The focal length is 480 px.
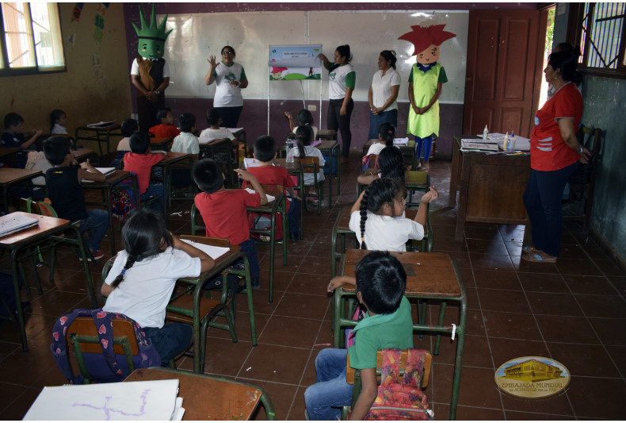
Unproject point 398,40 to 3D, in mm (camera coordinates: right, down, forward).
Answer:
(1345, -2691, 7582)

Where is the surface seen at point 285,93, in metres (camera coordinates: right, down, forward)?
(-0.47, -2.03, 8.25)

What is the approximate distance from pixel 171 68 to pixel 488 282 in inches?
277

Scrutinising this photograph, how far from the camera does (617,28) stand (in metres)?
4.09

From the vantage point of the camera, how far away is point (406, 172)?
12.8 ft

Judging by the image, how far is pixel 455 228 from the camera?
4.69m

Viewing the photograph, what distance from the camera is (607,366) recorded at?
256cm

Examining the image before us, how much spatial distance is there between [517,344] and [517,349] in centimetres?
6

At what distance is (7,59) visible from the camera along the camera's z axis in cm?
605

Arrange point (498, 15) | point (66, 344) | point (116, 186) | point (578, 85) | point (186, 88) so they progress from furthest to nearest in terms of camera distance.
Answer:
point (186, 88) → point (498, 15) → point (578, 85) → point (116, 186) → point (66, 344)

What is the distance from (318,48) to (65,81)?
12.4ft

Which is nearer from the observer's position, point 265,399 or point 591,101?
point 265,399

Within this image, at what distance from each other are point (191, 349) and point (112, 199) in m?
2.01

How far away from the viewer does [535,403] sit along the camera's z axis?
2.29 meters

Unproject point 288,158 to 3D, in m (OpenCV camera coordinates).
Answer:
(-0.22, -0.49, 4.43)

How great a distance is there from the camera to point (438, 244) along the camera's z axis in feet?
14.0

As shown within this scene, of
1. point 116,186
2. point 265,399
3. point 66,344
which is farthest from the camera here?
point 116,186

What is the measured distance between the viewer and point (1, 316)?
2.85 m

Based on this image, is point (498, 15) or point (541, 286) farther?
point (498, 15)

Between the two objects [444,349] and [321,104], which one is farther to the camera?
[321,104]

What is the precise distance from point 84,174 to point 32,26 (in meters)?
4.10

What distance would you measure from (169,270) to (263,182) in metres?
1.79

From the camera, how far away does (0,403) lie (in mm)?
2295
